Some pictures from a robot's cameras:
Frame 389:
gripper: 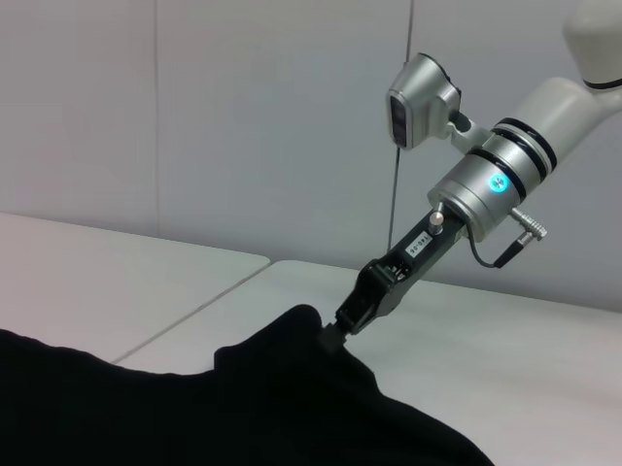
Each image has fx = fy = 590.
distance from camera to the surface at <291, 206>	0.903 metres.
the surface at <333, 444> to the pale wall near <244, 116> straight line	0.584 metres.
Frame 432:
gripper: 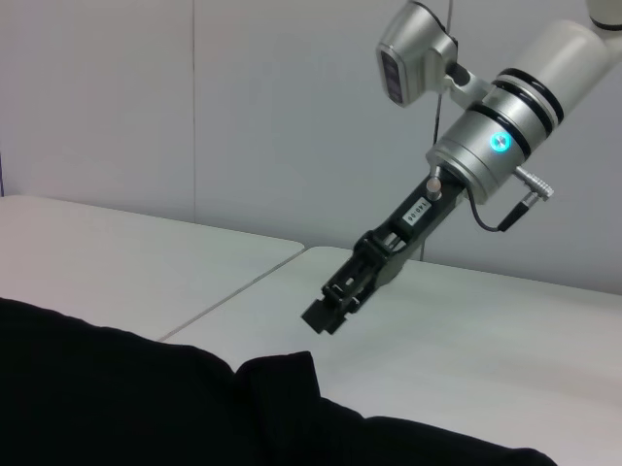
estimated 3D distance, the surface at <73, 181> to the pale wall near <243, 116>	0.356 metres.
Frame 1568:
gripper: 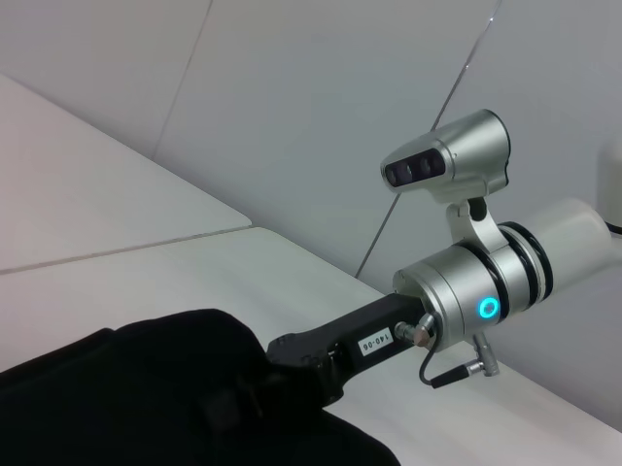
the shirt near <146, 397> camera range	0.371 metres.
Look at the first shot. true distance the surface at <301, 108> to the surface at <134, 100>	0.275 metres.
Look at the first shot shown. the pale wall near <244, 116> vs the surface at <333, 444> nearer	The surface at <333, 444>.
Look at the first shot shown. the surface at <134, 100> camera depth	0.936 metres.
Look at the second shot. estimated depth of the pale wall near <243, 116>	0.920 metres.
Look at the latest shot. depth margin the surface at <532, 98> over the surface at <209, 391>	0.391 metres.
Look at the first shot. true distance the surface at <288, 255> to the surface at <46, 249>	0.355 metres.
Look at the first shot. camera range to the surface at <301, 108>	0.861 metres.
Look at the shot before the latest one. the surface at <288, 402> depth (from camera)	0.432 metres.
